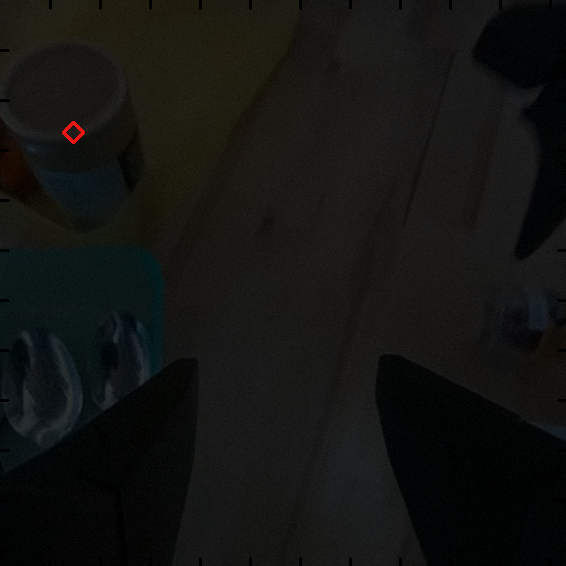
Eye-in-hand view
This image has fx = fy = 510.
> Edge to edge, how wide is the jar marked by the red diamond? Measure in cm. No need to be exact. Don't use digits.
Five centimetres
